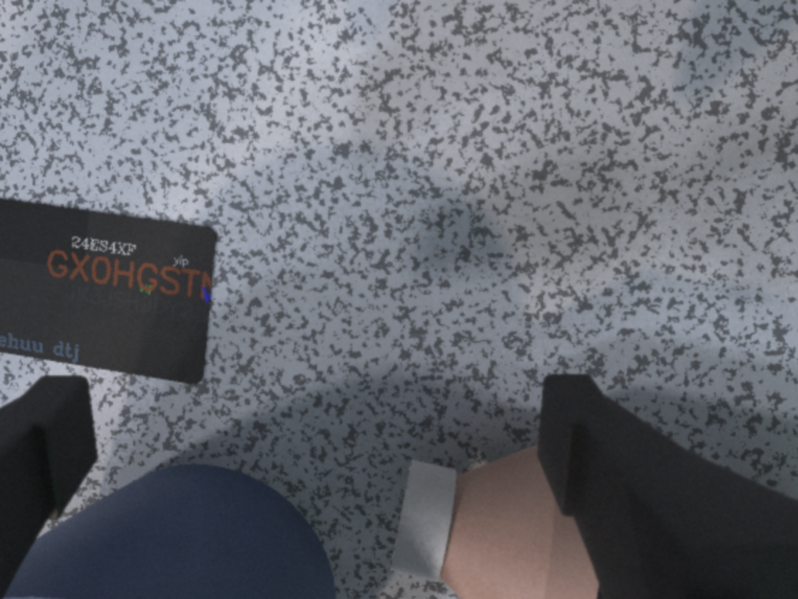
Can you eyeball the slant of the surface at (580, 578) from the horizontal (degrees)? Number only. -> 20
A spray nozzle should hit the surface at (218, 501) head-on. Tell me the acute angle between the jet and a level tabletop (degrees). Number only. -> 8
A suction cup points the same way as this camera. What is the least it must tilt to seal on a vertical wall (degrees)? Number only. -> 78
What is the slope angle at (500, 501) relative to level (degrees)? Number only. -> 60
